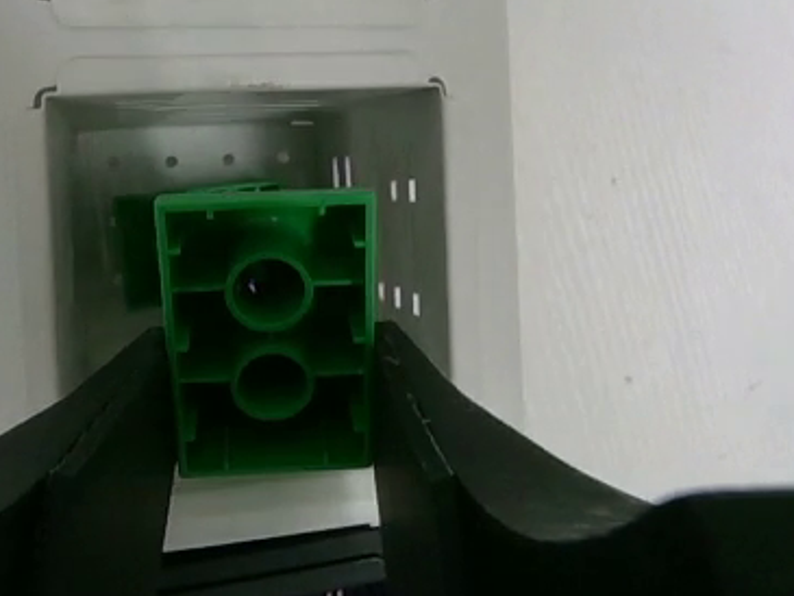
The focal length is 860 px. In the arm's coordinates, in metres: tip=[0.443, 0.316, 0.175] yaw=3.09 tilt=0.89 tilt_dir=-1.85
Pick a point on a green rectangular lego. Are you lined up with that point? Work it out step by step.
Green rectangular lego: pixel (268, 275)
Spot straight below the gripper: (274, 343)
Offset right in the picture ≈ -0.003 m
Offset up in the picture ≈ 0.013 m
Picture right, in the arm's axes = (cos(yaw), sin(yaw)) = (cos(3.09), sin(3.09)) = (-0.999, 0.052)
Picture up, in the arm's axes = (-sin(yaw), cos(yaw)) = (-0.052, -0.999)
Move = offset right × picture right + offset up × picture up = -0.003 × (-0.999, 0.052) + 0.013 × (-0.052, -0.999) = (0.002, -0.013) m
Target = tip + move = (0.443, 0.316) + (0.002, -0.013) = (0.445, 0.303) m
Distance to move = √(0.002² + (-0.013)²) = 0.013 m
Lined up (within 0.02 m)? 0.013 < 0.02, so yes
